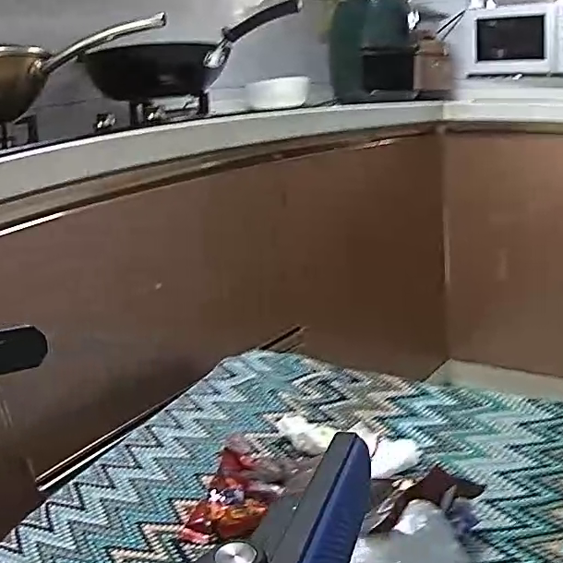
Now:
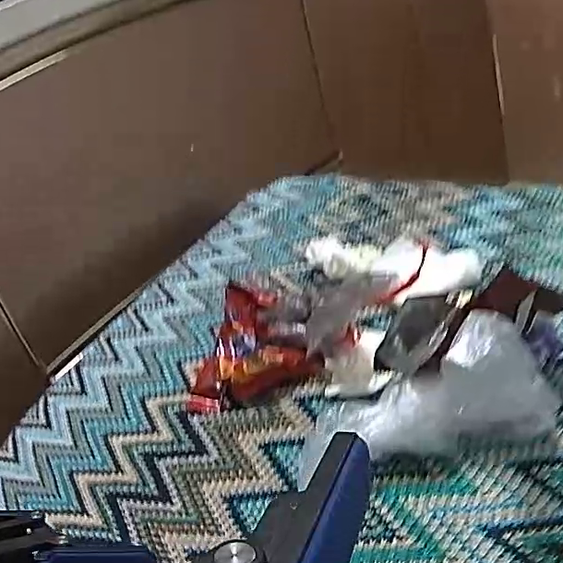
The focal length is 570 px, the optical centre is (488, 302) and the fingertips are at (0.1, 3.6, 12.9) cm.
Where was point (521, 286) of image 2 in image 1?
[446, 479]
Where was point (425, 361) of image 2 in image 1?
[376, 526]
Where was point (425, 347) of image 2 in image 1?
[375, 516]
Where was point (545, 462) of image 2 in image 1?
out of view
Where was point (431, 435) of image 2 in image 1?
out of view
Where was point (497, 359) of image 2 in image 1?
[428, 530]
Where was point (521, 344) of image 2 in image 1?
[444, 520]
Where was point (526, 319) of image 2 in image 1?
[449, 504]
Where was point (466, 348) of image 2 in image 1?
[407, 524]
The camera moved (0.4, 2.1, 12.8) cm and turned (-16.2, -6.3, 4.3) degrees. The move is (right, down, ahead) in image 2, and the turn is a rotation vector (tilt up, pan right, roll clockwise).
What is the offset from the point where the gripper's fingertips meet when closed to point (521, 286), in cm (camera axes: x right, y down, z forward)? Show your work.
Same point in image 1: (446, 479)
Lens distortion: too large to triangulate
Estimated depth ~ 29.1 cm
Right of the camera = (x - centre x) * depth / focal length = (521 - 488) * 29.1 / 570 = 1.7 cm
Down from the camera = (y - centre y) * depth / focal length = (286 - 302) * 29.1 / 570 = -0.8 cm
From the fingertips = (right, down, depth) - fingertips = (1.7, -0.8, 29.1) - (0.1, 3.6, 12.9) = (1.6, -4.4, 16.2) cm
Would the fingertips close on that exact spot? no
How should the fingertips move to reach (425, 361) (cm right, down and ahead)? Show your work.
Same point in image 1: (376, 526)
Lens distortion: too large to triangulate
Estimated depth ~ 29.6 cm
Right of the camera = (x - centre x) * depth / focal length = (425 - 488) * 29.6 / 570 = -3.3 cm
Down from the camera = (y - centre y) * depth / focal length = (361 - 302) * 29.6 / 570 = 3.1 cm
From the fingertips = (right, down, depth) - fingertips = (-3.3, 3.1, 29.6) - (0.1, 3.6, 12.9) = (-3.4, -0.5, 16.7) cm
Would the fingertips close on that exact spot? no
